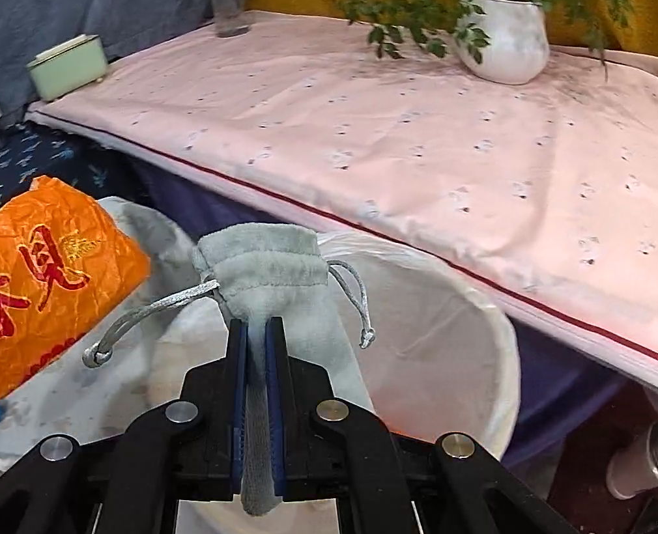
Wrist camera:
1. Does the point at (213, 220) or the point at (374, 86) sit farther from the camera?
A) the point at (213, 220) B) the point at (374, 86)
A) the point at (213, 220)
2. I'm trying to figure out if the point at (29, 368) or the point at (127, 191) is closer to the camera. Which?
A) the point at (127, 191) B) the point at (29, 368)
B) the point at (29, 368)
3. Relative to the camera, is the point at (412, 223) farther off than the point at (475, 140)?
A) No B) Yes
A) No
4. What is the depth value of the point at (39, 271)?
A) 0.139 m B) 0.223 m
A) 0.139 m
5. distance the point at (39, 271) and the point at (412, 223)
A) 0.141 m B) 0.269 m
B) 0.269 m
